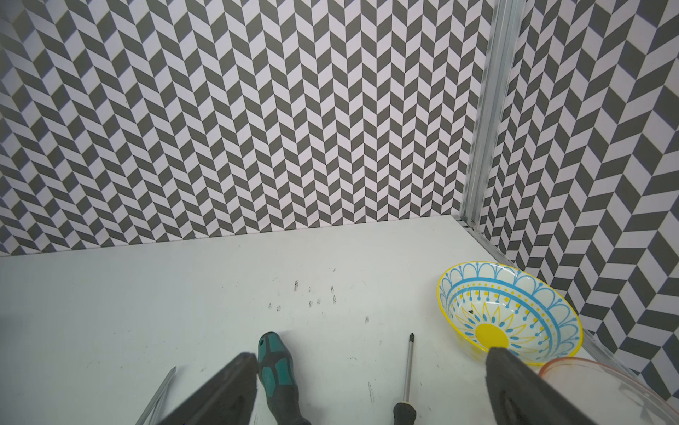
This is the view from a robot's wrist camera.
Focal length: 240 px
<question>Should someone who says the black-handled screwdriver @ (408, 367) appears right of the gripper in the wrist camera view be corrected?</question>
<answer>no</answer>
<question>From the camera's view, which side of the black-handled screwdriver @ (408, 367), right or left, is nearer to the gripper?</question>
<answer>left</answer>
